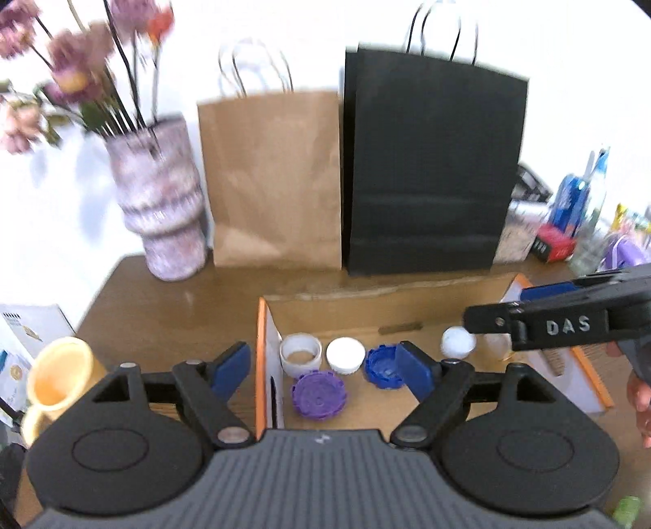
> How far is the surface at (402, 298) from me, looking through this camera? (in centimetres) Number only.
34.2
> Tell me how far it is between the surface at (280, 147) and the surface at (401, 55). (in centimetres) Number only.
20.3
> What's the z-distance of the surface at (372, 304) from the camera? (in centimetres) Number only.
34.2
